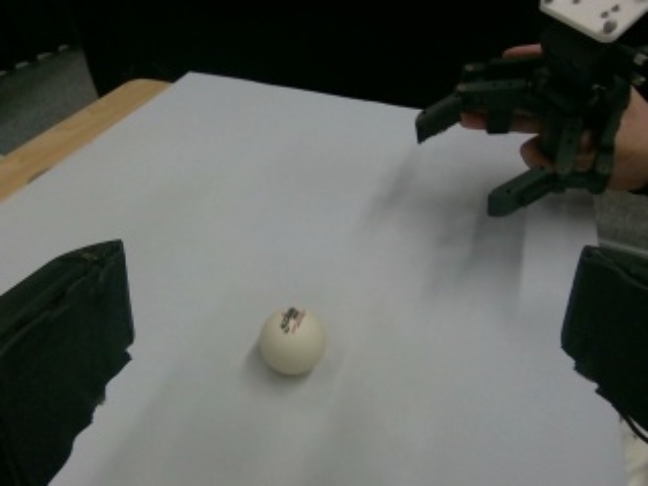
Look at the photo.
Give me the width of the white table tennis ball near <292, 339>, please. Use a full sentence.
The real width of the white table tennis ball near <292, 339> is roughly 1.5 in.
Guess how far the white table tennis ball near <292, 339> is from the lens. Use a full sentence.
The camera sees the white table tennis ball near <292, 339> at a depth of 9.8 in.
